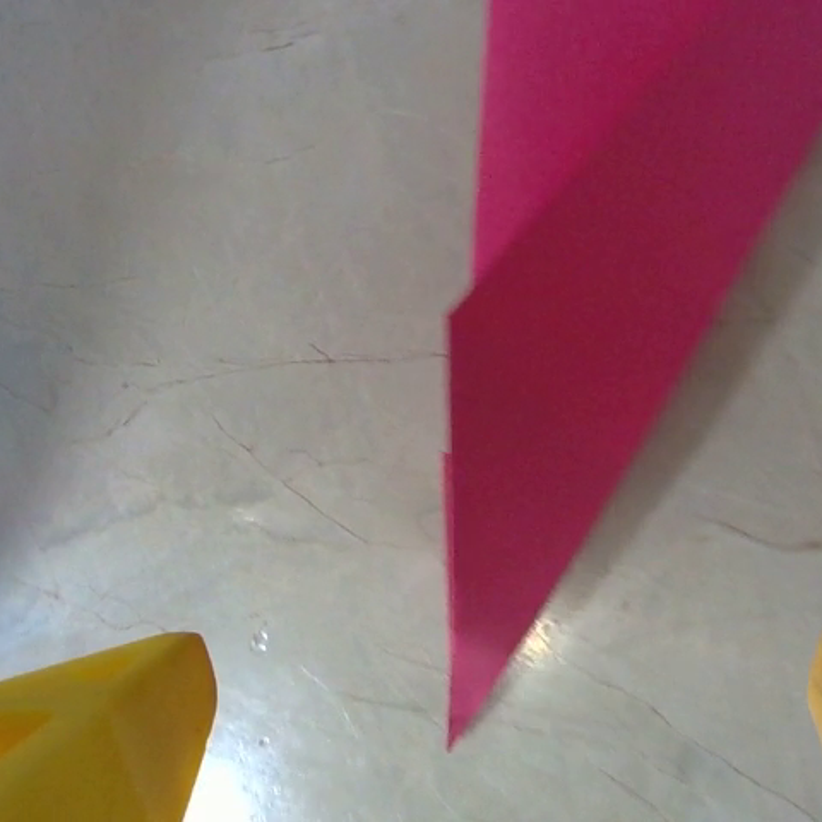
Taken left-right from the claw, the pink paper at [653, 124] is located 25 millimetres to the right.
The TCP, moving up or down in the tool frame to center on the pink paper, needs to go 66 millimetres up.
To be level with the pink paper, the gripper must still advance 59 millimetres.
